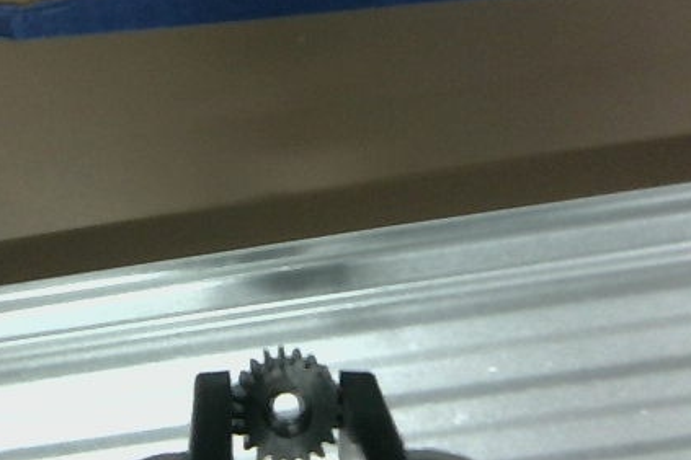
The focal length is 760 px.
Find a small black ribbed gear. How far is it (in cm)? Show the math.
Location: (285, 439)
Opposite edges: (234, 406), (338, 406)
Size in pixels = 338 - 234 = 104 px
Actual size ≈ 2.0 cm
Distance = focal length * actual size / size in pixels = 760 * 2.0 / 104 = 14.6 cm
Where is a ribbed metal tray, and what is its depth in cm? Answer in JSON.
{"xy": [549, 341], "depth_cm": 18.0}
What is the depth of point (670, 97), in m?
0.179
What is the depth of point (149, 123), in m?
0.184
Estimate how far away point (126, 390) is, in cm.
18.5
